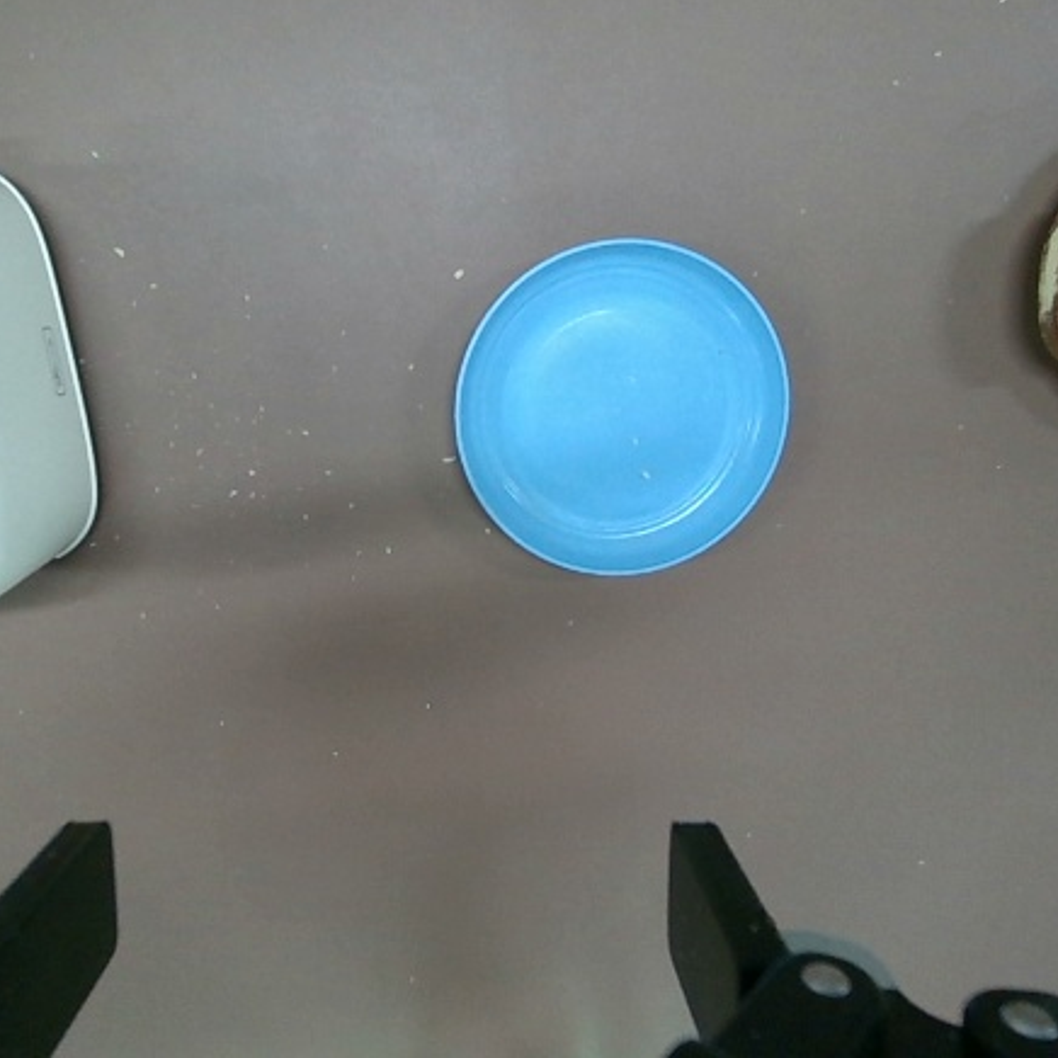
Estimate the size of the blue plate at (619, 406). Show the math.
True size ≈ 20.1 cm
Opposite edges: (623, 239), (623, 576)
Size in pixels = 576 − 239 = 337 px
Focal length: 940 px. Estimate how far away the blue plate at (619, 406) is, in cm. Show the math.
Distance from the camera = focal length × true size / size in pixels = 940 × 20.1 / 337 = 56.1 cm
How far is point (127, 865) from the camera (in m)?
0.621
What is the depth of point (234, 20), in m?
0.521
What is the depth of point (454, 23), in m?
0.527
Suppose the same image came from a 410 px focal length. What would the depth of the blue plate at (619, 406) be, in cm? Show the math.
Distance from the camera = focal length × true size / size in pixels = 410 × 20.1 / 337 = 24.5 cm
